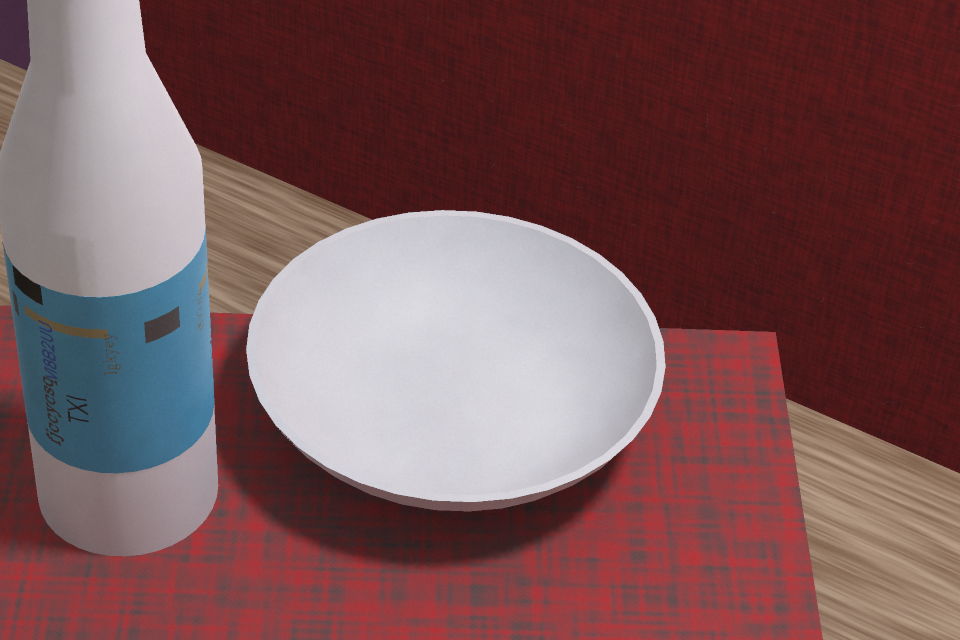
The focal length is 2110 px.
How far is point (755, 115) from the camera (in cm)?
114.7
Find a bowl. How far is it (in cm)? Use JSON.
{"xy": [455, 359], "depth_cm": 75.9}
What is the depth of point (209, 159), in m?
0.842
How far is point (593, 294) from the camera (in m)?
0.759
